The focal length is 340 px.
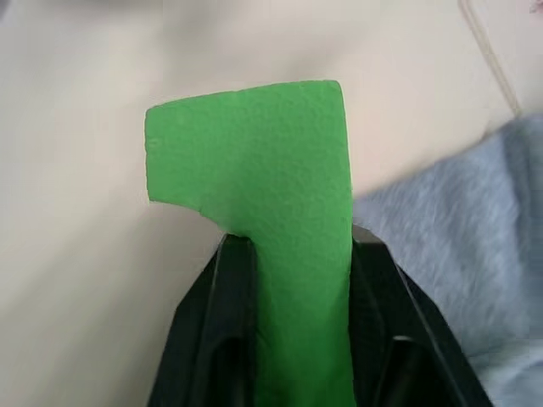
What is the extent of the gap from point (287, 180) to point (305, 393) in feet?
0.156

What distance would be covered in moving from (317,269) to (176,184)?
3.9 centimetres

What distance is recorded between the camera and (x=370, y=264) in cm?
6.7

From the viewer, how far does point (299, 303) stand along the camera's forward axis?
7.3cm

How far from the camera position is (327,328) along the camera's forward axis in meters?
0.072

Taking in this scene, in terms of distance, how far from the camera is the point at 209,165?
0.256 feet

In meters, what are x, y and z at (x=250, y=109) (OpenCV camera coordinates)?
(-0.004, -0.021, 0.075)

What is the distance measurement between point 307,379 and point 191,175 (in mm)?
53

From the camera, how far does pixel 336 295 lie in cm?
7.2

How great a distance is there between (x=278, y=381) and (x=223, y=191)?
0.148 feet

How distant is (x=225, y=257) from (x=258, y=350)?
22 millimetres

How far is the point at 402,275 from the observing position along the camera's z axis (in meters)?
0.066

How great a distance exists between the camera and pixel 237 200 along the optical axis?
0.078 metres

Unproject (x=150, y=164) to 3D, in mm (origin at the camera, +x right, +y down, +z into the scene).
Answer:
(-29, -10, 82)

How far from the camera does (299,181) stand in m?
0.074

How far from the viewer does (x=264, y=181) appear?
75 millimetres

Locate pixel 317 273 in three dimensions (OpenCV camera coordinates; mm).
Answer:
(11, 15, 73)
